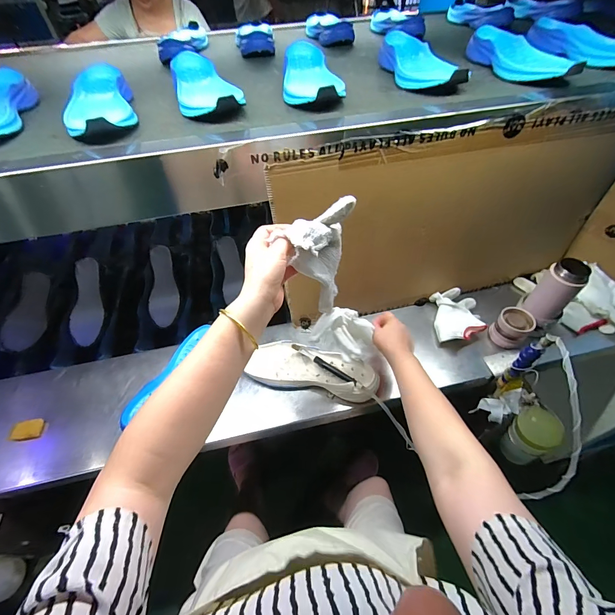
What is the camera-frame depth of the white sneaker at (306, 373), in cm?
65.4
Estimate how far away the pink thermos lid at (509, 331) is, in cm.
67.5
